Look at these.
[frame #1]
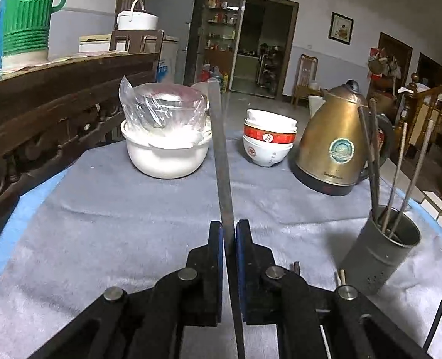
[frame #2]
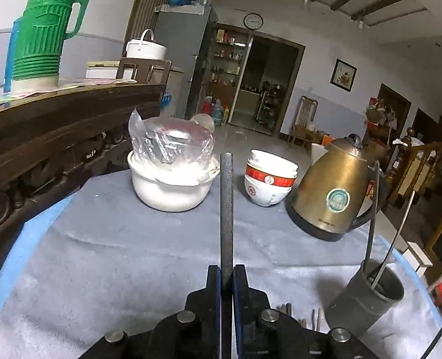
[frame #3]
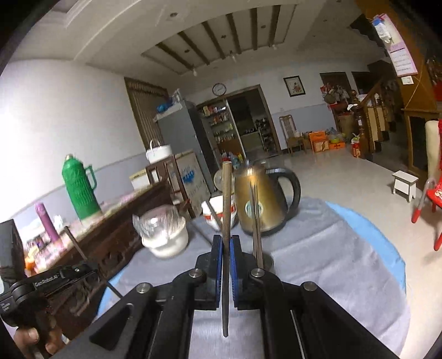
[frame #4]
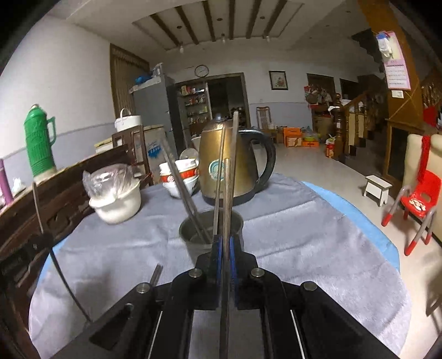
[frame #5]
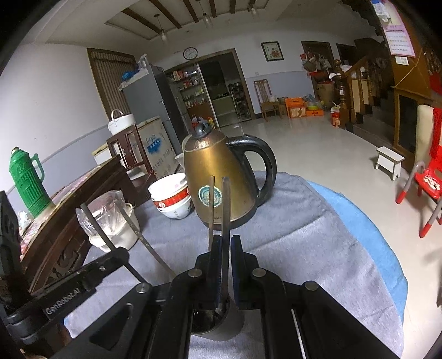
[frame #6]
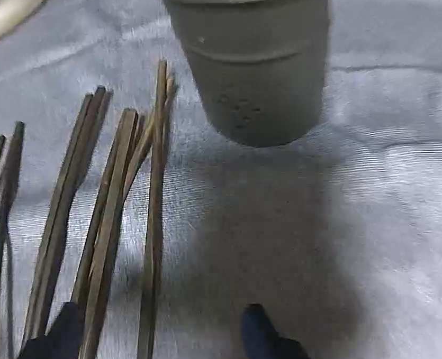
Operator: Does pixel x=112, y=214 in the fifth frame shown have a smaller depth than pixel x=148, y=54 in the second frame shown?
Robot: yes
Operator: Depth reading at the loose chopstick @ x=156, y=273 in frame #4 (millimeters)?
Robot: 259
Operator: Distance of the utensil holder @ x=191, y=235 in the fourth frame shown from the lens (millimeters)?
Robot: 213
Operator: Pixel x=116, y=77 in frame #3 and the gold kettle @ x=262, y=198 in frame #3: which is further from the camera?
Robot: pixel x=116, y=77 in frame #3
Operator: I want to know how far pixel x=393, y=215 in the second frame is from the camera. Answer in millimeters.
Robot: 2327
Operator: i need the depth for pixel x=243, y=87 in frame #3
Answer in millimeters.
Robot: 3805
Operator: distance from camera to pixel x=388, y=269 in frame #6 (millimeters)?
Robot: 146
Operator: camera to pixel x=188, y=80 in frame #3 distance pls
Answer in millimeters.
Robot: 3704
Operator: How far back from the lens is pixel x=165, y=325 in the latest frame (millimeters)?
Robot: 150
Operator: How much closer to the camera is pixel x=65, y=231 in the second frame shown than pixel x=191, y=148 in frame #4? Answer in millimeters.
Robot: 2215
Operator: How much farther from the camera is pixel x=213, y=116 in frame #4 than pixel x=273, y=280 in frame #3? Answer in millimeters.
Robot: 4391
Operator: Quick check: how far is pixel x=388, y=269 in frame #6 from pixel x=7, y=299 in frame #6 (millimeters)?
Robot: 227
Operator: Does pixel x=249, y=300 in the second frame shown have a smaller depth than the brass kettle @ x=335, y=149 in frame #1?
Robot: yes
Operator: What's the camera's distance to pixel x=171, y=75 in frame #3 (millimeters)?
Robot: 3007
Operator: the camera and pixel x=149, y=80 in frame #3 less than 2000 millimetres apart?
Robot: no
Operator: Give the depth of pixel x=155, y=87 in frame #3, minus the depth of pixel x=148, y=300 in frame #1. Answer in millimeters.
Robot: 2881
